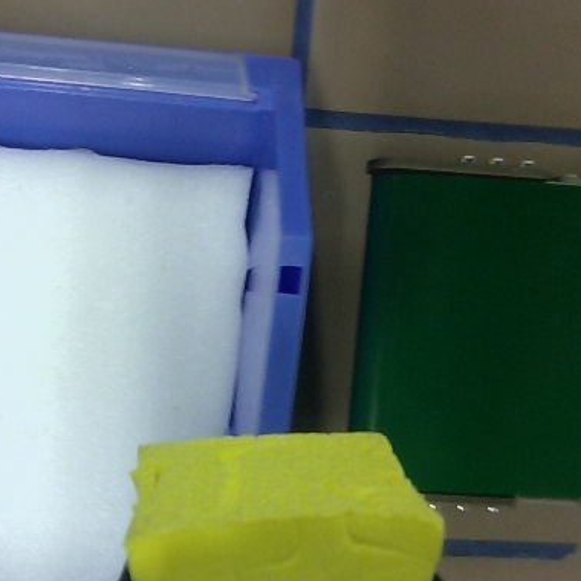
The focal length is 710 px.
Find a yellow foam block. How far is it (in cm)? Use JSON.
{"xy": [286, 551], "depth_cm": 13.2}
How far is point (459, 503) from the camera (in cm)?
33.5
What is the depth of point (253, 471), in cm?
14.8
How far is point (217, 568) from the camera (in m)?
0.131
